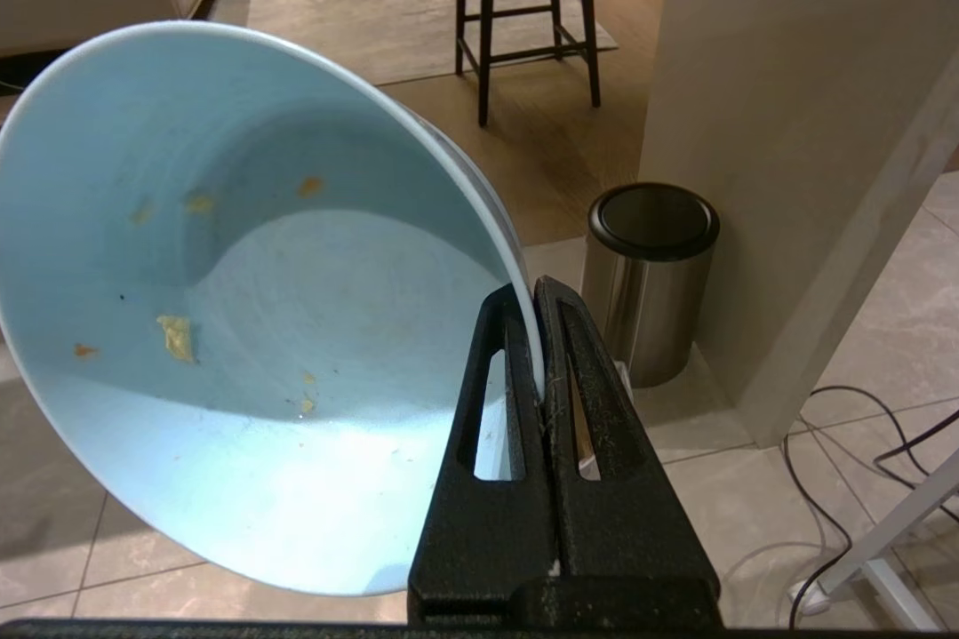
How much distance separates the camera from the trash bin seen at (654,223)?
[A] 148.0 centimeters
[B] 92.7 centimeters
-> [B]
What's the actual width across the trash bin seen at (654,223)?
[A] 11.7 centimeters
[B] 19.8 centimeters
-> [B]
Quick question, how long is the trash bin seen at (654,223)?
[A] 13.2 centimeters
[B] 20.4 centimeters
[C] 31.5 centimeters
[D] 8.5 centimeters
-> [C]
